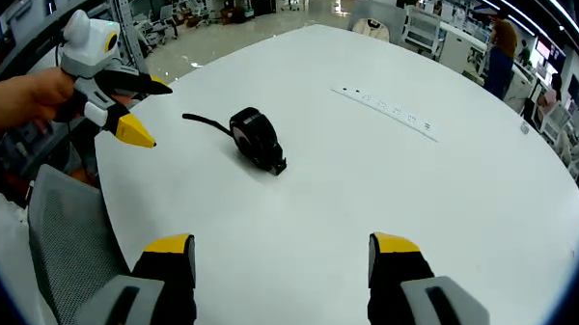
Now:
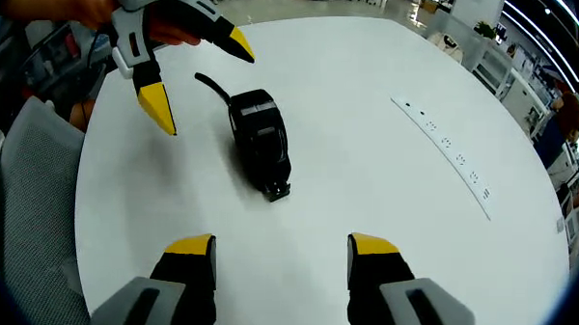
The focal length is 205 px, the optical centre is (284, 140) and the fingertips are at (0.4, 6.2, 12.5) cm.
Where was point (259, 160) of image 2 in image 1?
[262, 150]
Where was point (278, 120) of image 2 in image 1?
[267, 121]
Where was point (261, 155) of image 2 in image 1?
[263, 146]
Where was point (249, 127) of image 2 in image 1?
[252, 130]
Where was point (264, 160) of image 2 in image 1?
[266, 149]
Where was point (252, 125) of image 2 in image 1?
[253, 128]
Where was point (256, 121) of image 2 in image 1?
[255, 125]
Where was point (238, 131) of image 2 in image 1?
[244, 136]
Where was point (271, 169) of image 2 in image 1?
[270, 154]
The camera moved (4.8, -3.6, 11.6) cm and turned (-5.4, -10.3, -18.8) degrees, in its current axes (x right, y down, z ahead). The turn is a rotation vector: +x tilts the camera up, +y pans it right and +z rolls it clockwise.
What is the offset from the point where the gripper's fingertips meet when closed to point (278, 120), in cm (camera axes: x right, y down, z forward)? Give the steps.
In image 1: (267, 121)
Lens distortion: small
Corrected for the turn = (267, 121) rotated by (5.4, 10.3, 18.8) degrees = (314, 103)
Disparity in x = 314 - 278 = 36 px
Pixels from centre = 314 - 284 = 30 px
Depth = (focal length × move right - pixels from centre × move ahead) / disparity = (205 × 4.8 - 30 × 11.6) / 36 = (984 - 348) / 36 = 636 / 36 = 17.7 cm
Right of the camera = (x - centre x) × depth / focal length = (278 - 284) × 17.7 / 205 = -0.5 cm
Down from the camera = (y - centre y) × depth / focal length = (120 - 140) × 17.7 / 205 = -1.7 cm
From the fingertips = (right, down, depth) - fingertips = (-0.5, -1.7, 17.7) - (0.4, 6.2, 12.5) = (-0.9, -7.9, 5.2) cm
Is that point where the fingertips would close? no
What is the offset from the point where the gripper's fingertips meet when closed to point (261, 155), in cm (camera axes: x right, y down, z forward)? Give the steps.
In image 1: (263, 146)
Lens distortion: small
Corrected for the turn = (263, 146) rotated by (5.4, 10.3, 18.8) degrees = (302, 126)
Disparity in x = 302 - 261 = 41 px
Pixels from centre = 302 - 284 = 18 px
Depth = (focal length × move right - pixels from centre × move ahead) / disparity = (205 × 4.8 - 18 × 11.6) / 41 = (984 - 208.8) / 41 = 775.2 / 41 = 18.9 cm
Right of the camera = (x - centre x) × depth / focal length = (261 - 284) × 18.9 / 205 = -2.1 cm
Down from the camera = (y - centre y) × depth / focal length = (155 - 140) × 18.9 / 205 = 1.4 cm
From the fingertips = (right, down, depth) - fingertips = (-2.1, 1.4, 18.9) - (0.4, 6.2, 12.5) = (-2.5, -4.8, 6.4) cm
Is that point where the fingertips would close? no
